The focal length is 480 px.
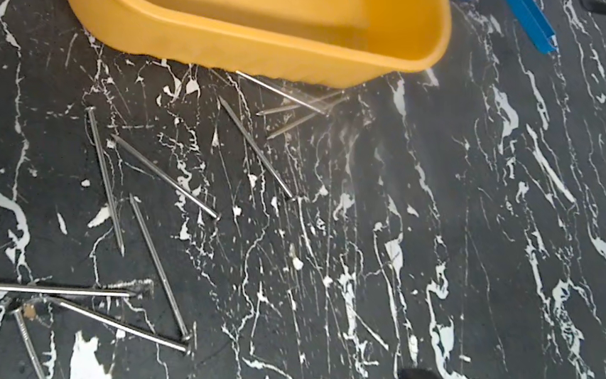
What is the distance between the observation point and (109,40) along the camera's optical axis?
228mm

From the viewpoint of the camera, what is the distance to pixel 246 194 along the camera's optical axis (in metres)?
0.284

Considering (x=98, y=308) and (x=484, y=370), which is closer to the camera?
(x=98, y=308)

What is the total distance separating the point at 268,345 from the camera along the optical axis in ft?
0.908

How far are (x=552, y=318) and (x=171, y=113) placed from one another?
0.330 meters

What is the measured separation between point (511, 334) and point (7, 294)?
0.343 metres

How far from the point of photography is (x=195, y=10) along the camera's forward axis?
0.275m

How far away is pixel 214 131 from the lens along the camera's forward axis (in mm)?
277

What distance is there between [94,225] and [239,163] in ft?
0.309

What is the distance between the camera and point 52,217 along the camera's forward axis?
21.2 cm

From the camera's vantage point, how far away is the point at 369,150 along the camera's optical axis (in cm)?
35.2

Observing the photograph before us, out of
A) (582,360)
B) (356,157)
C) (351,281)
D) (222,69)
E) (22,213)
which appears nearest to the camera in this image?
(22,213)

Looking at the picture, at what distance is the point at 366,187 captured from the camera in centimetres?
34.4

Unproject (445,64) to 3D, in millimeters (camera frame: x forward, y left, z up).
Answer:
(423, -109, 97)

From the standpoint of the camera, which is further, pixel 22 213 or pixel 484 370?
pixel 484 370

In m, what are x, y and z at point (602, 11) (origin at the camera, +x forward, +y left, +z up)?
(0.602, -0.309, 0.185)

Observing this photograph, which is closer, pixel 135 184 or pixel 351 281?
pixel 135 184

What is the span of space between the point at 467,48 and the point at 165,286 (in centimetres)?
33.0

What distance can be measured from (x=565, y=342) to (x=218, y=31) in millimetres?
360

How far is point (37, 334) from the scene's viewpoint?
7.92 inches

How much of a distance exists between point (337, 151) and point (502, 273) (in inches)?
6.37

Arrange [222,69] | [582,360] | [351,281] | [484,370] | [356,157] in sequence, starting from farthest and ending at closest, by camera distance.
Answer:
[582,360], [484,370], [356,157], [351,281], [222,69]

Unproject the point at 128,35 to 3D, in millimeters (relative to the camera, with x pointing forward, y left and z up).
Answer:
(220, 87, 72)
